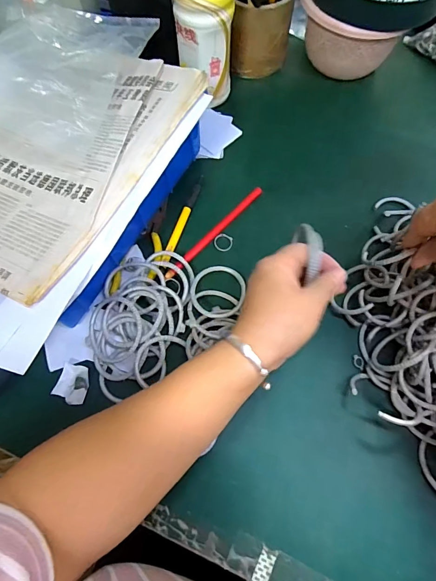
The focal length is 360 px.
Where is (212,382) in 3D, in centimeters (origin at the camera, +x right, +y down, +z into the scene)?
(-0.4, 6.3, 24.7)

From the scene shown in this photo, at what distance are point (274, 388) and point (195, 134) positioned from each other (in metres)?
0.301

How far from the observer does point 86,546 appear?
0.230 m

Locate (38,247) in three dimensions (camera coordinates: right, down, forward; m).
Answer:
(-0.143, -0.034, 0.285)

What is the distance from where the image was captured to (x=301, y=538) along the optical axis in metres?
0.304

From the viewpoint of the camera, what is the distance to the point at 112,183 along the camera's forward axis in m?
0.309

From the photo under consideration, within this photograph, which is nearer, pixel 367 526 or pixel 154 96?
pixel 367 526

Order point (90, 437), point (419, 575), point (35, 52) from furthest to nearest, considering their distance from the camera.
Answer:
point (35, 52), point (419, 575), point (90, 437)

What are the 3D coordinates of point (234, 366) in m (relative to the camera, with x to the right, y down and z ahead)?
(0.011, 0.053, 0.251)

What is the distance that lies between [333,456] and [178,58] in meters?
0.473

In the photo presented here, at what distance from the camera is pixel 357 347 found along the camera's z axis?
1.194 feet

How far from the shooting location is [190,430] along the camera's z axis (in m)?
0.245

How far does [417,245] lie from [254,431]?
219 millimetres

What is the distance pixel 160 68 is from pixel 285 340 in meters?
0.299

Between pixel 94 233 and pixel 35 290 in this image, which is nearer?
pixel 35 290

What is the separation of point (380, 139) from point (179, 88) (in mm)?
277

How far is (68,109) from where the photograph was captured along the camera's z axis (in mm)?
303

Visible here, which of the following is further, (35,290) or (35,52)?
(35,52)

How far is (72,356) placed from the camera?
0.359 meters

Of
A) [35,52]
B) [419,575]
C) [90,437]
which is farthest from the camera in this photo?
[35,52]

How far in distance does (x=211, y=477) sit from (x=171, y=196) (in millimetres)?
299

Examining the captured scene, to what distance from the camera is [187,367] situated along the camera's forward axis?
0.259 metres

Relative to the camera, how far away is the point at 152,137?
0.328 metres
